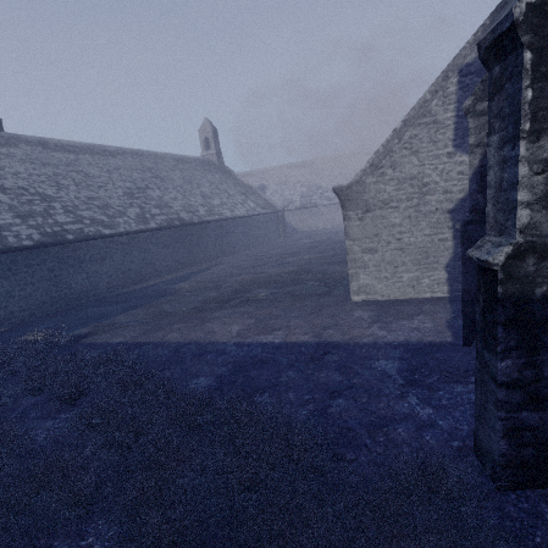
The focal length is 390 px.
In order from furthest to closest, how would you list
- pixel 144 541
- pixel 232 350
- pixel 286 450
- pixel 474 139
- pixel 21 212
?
1. pixel 21 212
2. pixel 232 350
3. pixel 474 139
4. pixel 286 450
5. pixel 144 541

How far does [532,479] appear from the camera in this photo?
3.55 meters

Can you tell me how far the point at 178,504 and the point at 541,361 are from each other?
3585mm

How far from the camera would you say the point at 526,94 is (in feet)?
9.93

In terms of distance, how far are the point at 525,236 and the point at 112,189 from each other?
24068mm

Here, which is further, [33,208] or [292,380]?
[33,208]

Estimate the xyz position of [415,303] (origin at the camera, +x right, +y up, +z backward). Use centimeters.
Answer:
(374, -78, -1025)

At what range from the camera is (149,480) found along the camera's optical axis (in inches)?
157

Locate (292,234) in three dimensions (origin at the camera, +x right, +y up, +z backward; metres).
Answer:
(2.10, 4.39, -44.55)

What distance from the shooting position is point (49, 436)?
5.89 metres

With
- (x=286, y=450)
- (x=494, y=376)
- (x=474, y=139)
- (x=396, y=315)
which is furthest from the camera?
(x=396, y=315)

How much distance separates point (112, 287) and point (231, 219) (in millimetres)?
13195

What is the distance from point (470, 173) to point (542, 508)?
4.87 m

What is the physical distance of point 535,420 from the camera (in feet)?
11.3

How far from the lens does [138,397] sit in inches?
231

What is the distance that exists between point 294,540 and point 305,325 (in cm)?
686

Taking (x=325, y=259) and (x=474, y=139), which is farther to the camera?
(x=325, y=259)

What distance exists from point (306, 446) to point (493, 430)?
1.80 meters

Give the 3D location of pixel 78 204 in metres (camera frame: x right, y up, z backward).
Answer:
(-9.98, 3.53, -20.20)

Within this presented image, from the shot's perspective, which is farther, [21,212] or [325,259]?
[325,259]

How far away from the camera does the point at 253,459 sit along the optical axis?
12.9 feet

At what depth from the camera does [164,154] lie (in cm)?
3417

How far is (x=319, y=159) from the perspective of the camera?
53.3m
